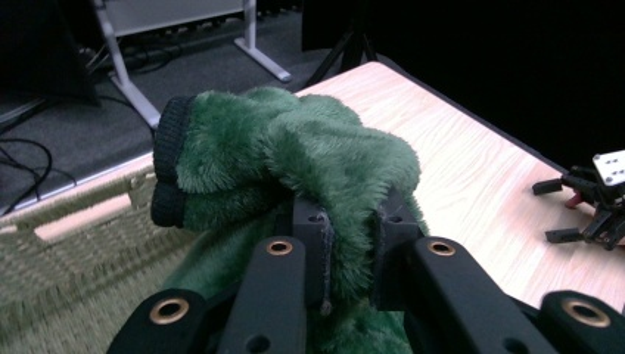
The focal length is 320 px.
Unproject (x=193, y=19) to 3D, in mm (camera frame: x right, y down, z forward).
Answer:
(-616, -815, 1648)

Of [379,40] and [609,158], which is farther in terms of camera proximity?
[379,40]

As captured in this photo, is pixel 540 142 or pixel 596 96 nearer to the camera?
pixel 596 96

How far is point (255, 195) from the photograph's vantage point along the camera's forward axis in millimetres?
114

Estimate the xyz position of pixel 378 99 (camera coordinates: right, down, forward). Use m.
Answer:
(0.136, -0.161, 0.665)

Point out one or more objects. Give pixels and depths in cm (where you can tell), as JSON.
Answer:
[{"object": "dark ribbed cuff", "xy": [168, 161], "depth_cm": 11.0}, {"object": "green garment", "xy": [295, 161]}]

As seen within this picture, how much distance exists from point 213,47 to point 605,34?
182.4cm

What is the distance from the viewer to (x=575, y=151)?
1.202 m

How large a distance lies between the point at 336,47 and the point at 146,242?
155.9 centimetres

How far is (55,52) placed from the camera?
3.959 feet

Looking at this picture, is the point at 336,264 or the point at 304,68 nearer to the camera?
the point at 336,264

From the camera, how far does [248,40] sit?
188.4cm

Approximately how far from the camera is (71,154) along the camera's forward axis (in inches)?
50.82

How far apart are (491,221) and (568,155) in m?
1.041

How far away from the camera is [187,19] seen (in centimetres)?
163.0

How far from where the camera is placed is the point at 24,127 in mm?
1347

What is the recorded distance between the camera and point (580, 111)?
113.6cm

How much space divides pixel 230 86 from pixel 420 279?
179.2 centimetres
